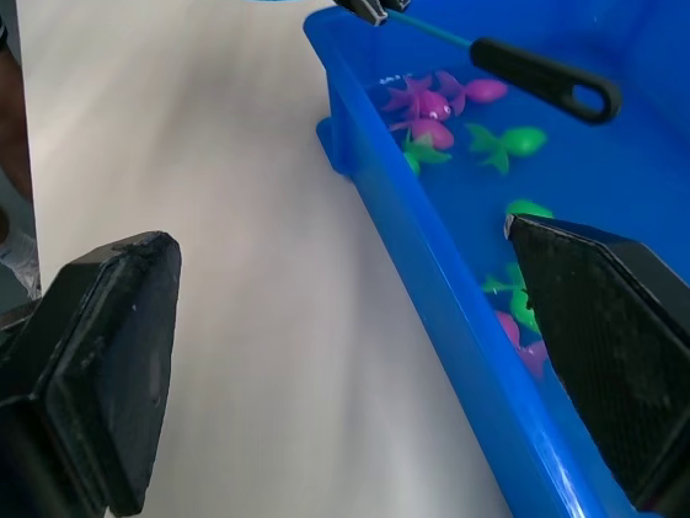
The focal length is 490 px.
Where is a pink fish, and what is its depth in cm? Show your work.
Position in the image: (481, 90)
Opposite edges: (438, 91), (495, 100)
Span in the image = sqrt((495 - 438)**2 + (100 - 91)**2) = 58 px
True span ~ 3.1 cm
Distance = focal length * true span / span in the image = 490 * 3.1 / 58 = 26.2 cm
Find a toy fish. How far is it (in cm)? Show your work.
Position in the image: (524, 142)
Opposite edges: (470, 147), (535, 151)
Span in the image = sqrt((535 - 470)**2 + (151 - 147)**2) = 65 px
True span ~ 3.2 cm
Distance = focal length * true span / span in the image = 490 * 3.2 / 65 = 24.1 cm
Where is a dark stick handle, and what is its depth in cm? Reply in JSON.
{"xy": [549, 80], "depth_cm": 13.6}
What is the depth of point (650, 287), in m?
0.063
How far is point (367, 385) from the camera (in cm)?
20.5
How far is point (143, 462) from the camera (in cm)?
6.9
